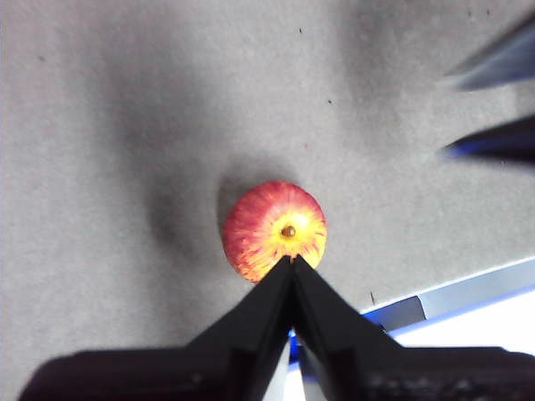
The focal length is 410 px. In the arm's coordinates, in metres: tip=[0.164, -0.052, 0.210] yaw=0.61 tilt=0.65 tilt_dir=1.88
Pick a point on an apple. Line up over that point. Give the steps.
Apple: at (276, 221)
Spot straight below the gripper: (235, 290)
Error right in the image ≈ 0.023 m
Error up in the image ≈ 0.047 m
Image right, in the arm's axes = (cos(yaw), sin(yaw)) = (cos(0.61), sin(0.61)) = (0.820, 0.573)
Image up, in the arm's axes = (-sin(yaw), cos(yaw)) = (-0.573, 0.820)
Move = error right × image right + error up × image up = 0.023 × (0.820, 0.573) + 0.047 × (-0.573, 0.820) = (-0.008, 0.052) m
Target = tip + move = (0.164, -0.052) + (-0.008, 0.052) = (0.156, 0.000) m
Length of the move = √((-0.008)² + 0.052²) = 0.053 m
Already lined up (within 0.02 m)? 0.053 ≥ 0.02, so no
